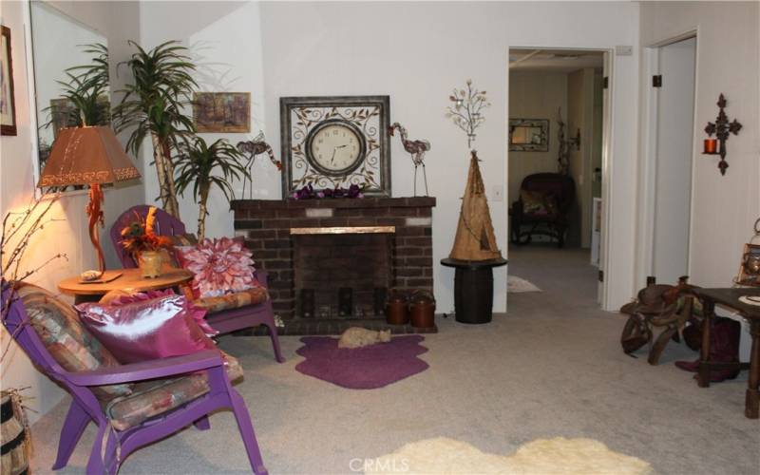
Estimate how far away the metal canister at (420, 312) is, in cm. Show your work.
Opposite edges: (422, 290), (422, 330)
Physical size: about 29.2 cm
Apparent size = 330 - 290 = 40 px
Focal length: about 720 px
Distance = focal length * physical size / apparent size = 720 * 29.2 / 40 = 525.6 cm
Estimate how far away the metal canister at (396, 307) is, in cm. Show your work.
Opposite edges: (396, 290), (396, 325)
Physical size: about 26.8 cm
Apparent size = 325 - 290 = 35 px
Distance = focal length * physical size / apparent size = 720 * 26.8 / 35 = 551.3 cm
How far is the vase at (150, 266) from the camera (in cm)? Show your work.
Opposite edges: (150, 250), (150, 278)
Physical size: about 14.9 cm
Apparent size = 278 - 250 = 28 px
Distance = focal length * physical size / apparent size = 720 * 14.9 / 28 = 383.1 cm
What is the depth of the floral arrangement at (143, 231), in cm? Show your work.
Opposite edges: (126, 251), (165, 235)
Physical size: about 22.7 cm
Apparent size = sqrt((165 - 126)^2 + (251 - 235)^2) = 42 px
Distance = focal length * physical size / apparent size = 720 * 22.7 / 42 = 389.1 cm
